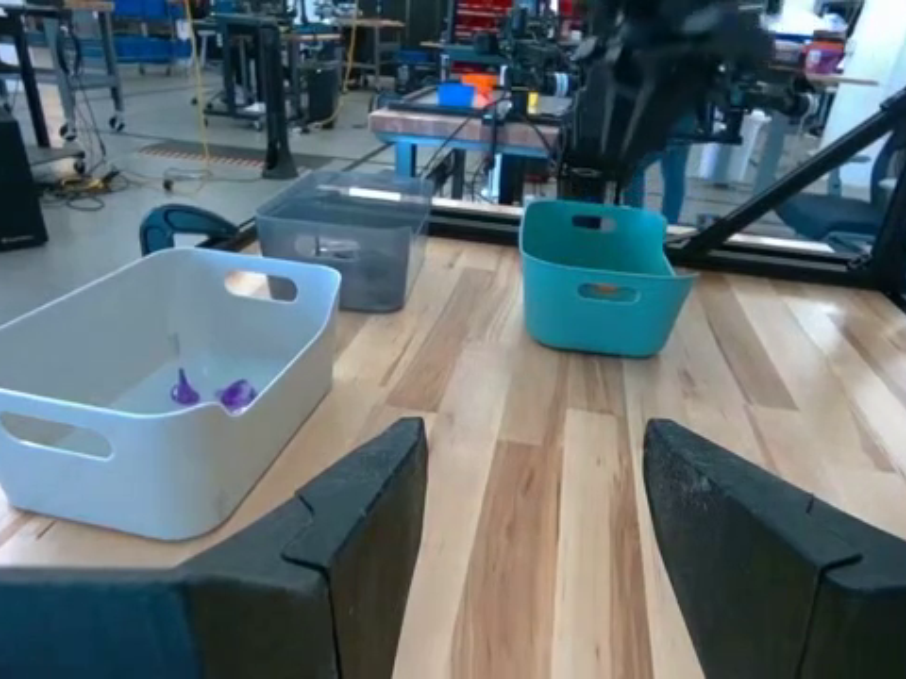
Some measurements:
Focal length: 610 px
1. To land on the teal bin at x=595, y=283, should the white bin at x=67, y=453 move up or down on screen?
up
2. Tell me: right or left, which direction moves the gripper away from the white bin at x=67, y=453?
right
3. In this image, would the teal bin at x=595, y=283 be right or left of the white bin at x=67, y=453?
right
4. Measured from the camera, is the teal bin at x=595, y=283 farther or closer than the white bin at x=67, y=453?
farther
